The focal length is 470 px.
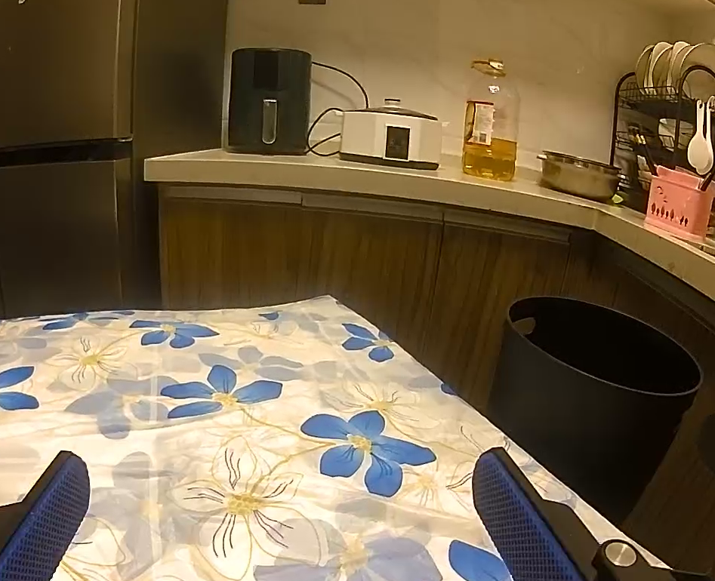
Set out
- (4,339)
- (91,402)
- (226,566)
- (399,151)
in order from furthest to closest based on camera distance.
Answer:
(399,151), (4,339), (91,402), (226,566)

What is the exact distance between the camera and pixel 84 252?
849 millimetres

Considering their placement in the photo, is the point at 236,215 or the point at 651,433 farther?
the point at 236,215

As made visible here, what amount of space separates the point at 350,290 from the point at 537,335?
1.737 feet

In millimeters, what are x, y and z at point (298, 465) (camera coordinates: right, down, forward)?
(-39, 120, 305)

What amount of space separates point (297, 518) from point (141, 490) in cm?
10.3

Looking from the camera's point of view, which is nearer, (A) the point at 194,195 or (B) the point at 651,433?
(B) the point at 651,433

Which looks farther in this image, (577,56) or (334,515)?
(577,56)

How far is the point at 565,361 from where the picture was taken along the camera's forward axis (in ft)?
1.79

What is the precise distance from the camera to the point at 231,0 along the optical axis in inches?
50.57

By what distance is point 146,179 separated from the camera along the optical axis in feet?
2.98

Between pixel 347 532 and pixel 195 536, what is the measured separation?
9.2 cm

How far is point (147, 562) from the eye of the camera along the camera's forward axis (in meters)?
0.20

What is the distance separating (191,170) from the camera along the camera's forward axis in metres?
0.91

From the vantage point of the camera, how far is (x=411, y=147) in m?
1.13

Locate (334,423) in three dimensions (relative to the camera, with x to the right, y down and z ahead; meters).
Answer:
(-0.017, 0.106, 0.362)

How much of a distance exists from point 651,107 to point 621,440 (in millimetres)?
1326

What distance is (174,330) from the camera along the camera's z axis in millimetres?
502

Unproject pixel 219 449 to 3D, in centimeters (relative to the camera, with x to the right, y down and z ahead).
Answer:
(-9.6, 11.3, 30.6)

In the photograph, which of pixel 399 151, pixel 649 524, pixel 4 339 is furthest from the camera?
pixel 399 151

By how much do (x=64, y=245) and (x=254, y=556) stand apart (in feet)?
2.85

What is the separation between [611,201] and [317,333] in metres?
1.16

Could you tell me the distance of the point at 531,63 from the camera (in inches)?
52.87
